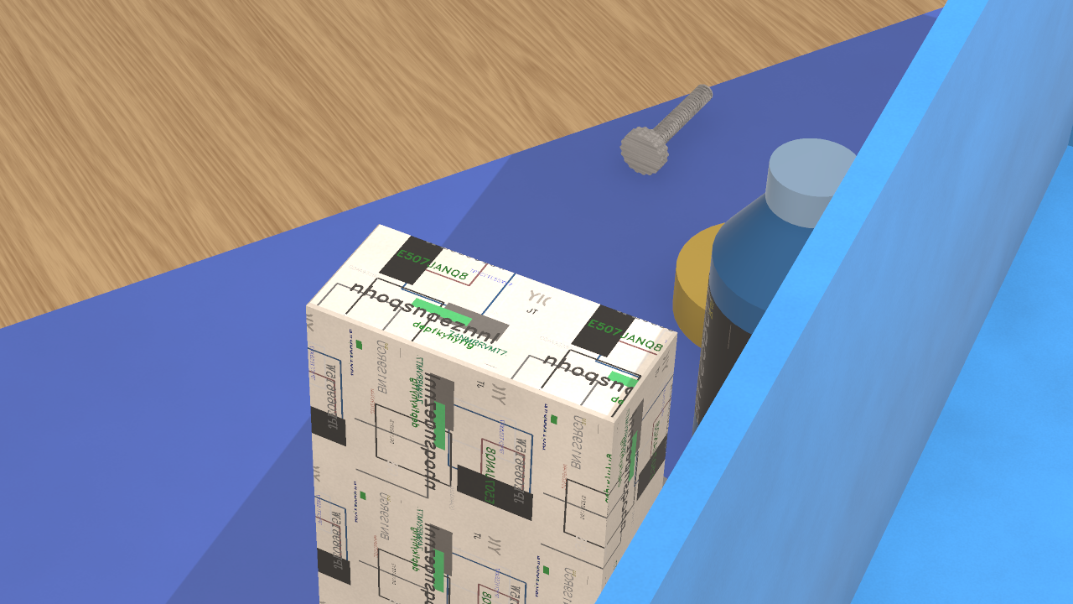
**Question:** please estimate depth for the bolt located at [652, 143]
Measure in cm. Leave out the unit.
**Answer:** 91.9

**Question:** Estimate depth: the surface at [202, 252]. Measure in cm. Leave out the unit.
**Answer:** 215.3

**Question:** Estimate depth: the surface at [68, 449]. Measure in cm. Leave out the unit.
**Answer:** 80.7

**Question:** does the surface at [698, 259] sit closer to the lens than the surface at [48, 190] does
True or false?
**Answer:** True.

